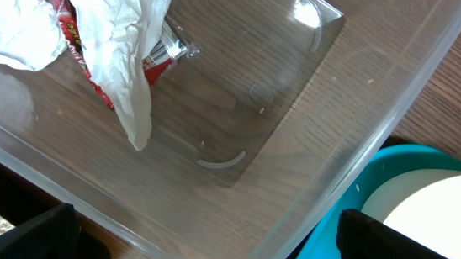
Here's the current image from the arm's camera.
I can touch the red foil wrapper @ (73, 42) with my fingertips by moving 9 centimetres left, 4 centimetres up and 11 centimetres forward.
